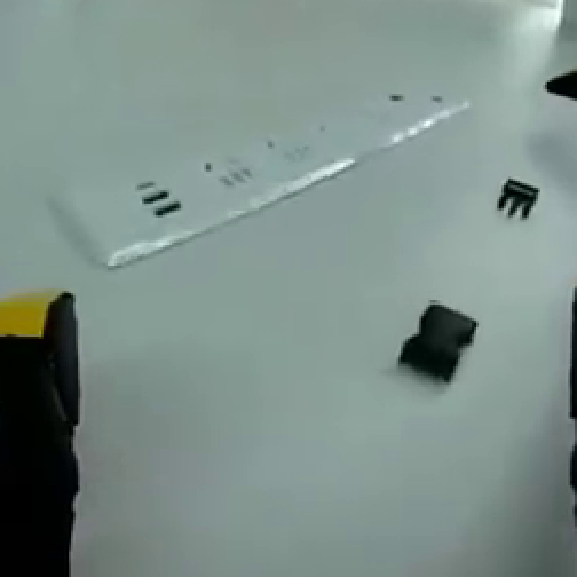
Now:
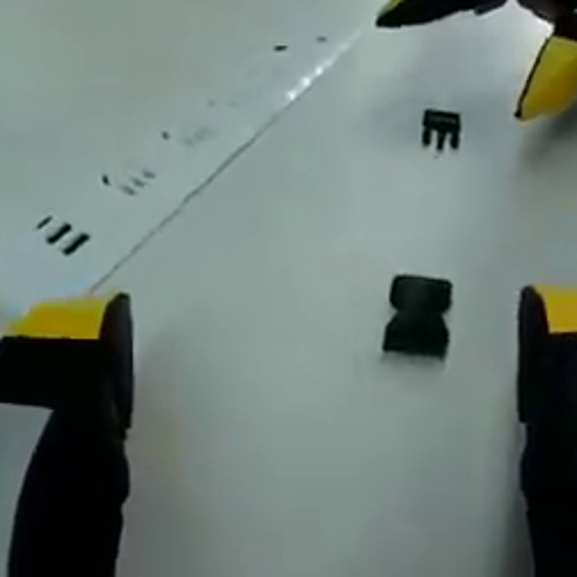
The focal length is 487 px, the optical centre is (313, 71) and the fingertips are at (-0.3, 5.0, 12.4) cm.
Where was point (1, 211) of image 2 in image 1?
[103, 170]
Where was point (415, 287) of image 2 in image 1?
[445, 317]
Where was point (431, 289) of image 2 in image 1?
[459, 323]
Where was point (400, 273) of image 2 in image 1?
[436, 301]
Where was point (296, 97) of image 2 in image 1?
[399, 141]
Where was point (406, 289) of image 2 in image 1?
[437, 316]
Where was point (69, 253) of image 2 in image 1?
[160, 215]
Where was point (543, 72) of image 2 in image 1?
out of view
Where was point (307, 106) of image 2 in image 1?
[407, 151]
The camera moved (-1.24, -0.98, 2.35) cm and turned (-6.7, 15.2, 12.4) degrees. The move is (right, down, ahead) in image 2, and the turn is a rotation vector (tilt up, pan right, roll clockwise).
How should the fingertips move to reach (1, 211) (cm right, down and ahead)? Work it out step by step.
Same point in image 1: (103, 170)
Lens distortion: too large to triangulate
Depth by eye ≈ 17.4 cm
Right of the camera ≈ -13.6 cm
Down from the camera ≈ 6.1 cm
From the fingertips = (right, down, depth) − fingertips = (-13.6, 6.1, 17.4) − (-0.3, 5.0, 12.4) = (-13.3, 1.1, 5.0) cm
Between the fingers? no
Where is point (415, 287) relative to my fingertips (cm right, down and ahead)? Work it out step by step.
Same point in image 1: (445, 317)
Lens distortion: too large to triangulate
Depth by eye ≈ 14.6 cm
Right of the camera ≈ 3.3 cm
Down from the camera ≈ 7.1 cm
From the fingertips = (right, down, depth) − fingertips = (3.3, 7.1, 14.6) − (-0.3, 5.0, 12.4) = (3.6, 2.1, 2.2) cm
Between the fingers? no
